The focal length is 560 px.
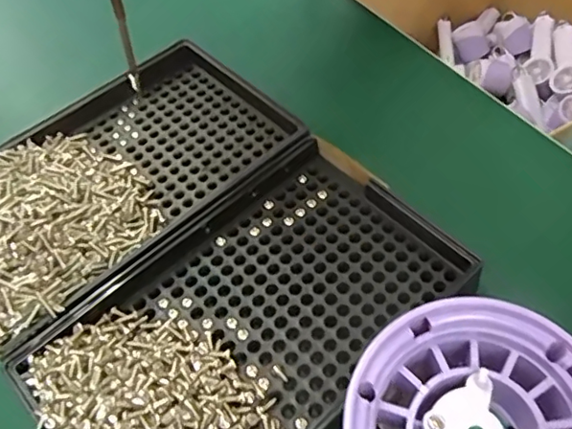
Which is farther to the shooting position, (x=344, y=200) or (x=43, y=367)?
(x=344, y=200)

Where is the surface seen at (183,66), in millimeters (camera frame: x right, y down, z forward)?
(-48, -70, 275)

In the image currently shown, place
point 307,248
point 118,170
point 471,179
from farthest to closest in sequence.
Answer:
point 471,179, point 118,170, point 307,248

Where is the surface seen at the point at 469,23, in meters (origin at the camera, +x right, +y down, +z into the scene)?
(0.380, -0.394, 1.125)

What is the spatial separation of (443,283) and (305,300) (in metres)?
0.048

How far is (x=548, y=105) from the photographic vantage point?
102.0 centimetres

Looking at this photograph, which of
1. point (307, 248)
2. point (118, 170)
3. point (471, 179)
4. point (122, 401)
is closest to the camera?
point (122, 401)

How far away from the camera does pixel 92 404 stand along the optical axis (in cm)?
17.1

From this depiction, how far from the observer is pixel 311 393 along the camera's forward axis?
6.90 inches

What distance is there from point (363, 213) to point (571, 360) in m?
0.100

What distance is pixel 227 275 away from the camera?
0.205 metres

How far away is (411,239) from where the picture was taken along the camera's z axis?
20.3 centimetres

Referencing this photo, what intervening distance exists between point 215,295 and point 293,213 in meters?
0.044

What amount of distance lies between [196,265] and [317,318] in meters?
0.050

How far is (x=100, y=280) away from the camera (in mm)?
200

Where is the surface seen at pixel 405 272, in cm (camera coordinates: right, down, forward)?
(4.3, 2.1, 19.5)

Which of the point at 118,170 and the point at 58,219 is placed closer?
the point at 58,219

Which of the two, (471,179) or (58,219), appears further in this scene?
(471,179)

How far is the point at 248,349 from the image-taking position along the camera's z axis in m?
0.187

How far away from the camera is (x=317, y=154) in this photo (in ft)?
0.757

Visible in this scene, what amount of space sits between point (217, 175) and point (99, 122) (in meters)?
0.066

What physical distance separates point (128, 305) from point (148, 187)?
0.173ft

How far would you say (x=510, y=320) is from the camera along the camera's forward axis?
0.134m
